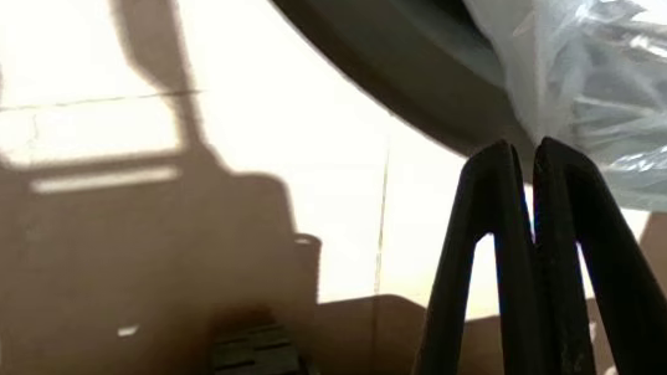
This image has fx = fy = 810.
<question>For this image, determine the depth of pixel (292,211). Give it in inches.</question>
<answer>20.4 in</answer>
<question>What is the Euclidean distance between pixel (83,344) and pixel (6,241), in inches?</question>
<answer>3.9 in</answer>
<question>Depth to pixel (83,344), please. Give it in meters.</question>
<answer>0.553 m</answer>
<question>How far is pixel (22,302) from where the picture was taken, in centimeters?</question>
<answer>51.8 cm</answer>
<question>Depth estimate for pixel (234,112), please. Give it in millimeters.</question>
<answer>463 mm</answer>
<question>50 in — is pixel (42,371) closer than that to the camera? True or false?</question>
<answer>true</answer>
